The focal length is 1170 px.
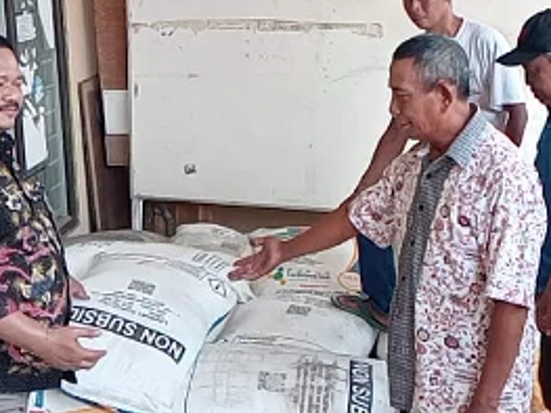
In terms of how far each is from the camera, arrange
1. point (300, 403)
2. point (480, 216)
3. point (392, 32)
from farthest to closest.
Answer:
point (392, 32), point (300, 403), point (480, 216)

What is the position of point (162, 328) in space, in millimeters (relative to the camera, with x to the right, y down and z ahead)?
(-316, 343, 3360)

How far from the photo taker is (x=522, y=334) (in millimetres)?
2232

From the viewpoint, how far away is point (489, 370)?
2215 mm

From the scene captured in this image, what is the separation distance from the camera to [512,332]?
218 centimetres

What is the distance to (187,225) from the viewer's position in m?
5.30

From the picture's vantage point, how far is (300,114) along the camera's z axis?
5383 millimetres

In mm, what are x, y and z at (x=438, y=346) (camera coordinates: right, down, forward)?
(322, 278, 2292)

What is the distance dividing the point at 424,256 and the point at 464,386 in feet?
0.89

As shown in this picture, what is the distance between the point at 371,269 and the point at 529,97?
1.33 meters

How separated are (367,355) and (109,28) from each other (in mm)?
2265

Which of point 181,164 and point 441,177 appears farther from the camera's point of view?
point 181,164

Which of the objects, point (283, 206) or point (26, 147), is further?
point (283, 206)

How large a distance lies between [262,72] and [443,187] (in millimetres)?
3188

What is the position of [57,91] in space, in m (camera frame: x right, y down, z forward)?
(-0.92, -0.49, 5.11)

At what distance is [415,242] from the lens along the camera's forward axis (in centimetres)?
232

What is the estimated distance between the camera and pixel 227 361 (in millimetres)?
3379

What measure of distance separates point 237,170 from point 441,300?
325 cm

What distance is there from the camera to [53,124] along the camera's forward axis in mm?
5071

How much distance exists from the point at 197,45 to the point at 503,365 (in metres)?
3.41

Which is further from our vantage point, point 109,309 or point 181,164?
point 181,164

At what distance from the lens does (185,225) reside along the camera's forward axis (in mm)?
5374

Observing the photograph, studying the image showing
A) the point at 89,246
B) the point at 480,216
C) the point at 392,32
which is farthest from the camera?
the point at 392,32
